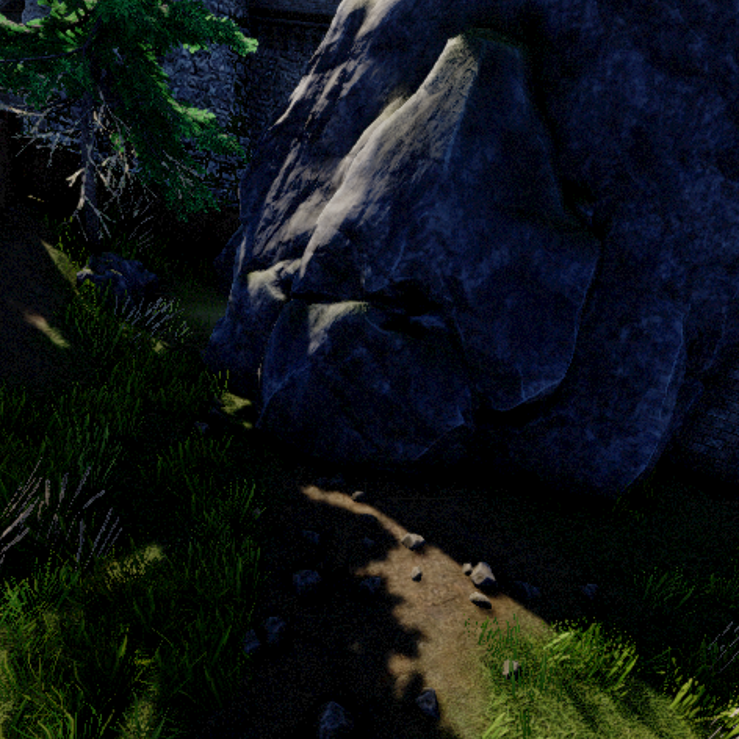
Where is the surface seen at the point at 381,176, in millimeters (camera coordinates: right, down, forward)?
(211, -2775, 7625)

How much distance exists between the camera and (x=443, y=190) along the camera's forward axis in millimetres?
7047

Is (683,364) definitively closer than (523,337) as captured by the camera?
No

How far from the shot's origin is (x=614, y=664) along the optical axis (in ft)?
14.4

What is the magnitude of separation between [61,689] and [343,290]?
220 inches

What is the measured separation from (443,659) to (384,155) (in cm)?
671

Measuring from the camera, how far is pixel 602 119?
7716mm

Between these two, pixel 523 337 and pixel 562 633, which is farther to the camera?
pixel 523 337

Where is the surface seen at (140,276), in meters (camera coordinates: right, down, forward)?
(-4.79, -1.90, 11.29)

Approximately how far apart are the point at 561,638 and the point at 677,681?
128 centimetres

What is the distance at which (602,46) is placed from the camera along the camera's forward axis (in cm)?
788

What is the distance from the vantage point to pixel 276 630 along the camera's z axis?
455cm

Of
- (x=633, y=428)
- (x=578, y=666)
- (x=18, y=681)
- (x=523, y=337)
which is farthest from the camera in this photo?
(x=633, y=428)

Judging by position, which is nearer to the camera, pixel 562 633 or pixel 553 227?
pixel 562 633

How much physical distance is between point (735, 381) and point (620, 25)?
6.00 meters

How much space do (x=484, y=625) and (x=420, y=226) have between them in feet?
16.6

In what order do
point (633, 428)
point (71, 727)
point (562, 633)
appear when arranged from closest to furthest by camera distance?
1. point (71, 727)
2. point (562, 633)
3. point (633, 428)

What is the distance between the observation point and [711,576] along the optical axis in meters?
5.84

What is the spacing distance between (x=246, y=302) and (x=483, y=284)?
4.36m

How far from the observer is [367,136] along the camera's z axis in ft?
28.4

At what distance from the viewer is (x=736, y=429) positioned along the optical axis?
336 inches

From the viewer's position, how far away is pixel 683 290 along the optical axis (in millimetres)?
7453

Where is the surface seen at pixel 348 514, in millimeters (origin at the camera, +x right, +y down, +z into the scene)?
(-251, 1867, 6285)
